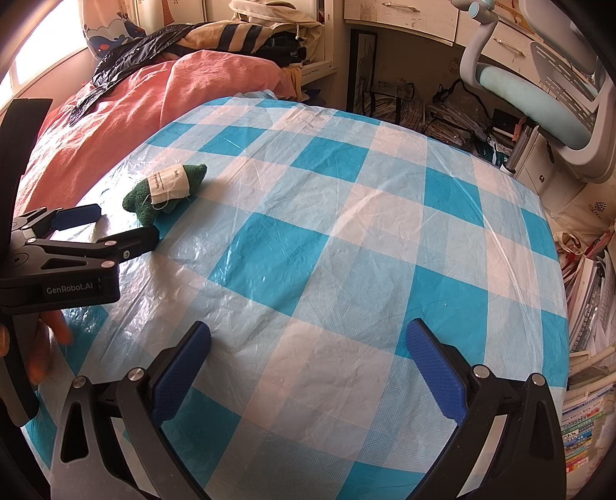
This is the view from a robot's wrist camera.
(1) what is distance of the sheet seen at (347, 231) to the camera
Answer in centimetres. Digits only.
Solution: 14.5
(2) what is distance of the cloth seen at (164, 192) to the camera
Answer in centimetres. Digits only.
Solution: 13.9
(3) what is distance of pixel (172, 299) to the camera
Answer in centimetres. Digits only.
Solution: 12.0
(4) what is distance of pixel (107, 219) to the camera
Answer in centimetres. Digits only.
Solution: 15.9
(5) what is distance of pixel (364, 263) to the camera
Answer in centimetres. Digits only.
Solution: 13.2
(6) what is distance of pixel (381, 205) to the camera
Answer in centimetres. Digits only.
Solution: 15.8
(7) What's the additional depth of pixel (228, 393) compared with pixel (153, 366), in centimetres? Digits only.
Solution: 2.6
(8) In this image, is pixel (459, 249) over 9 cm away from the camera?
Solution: yes
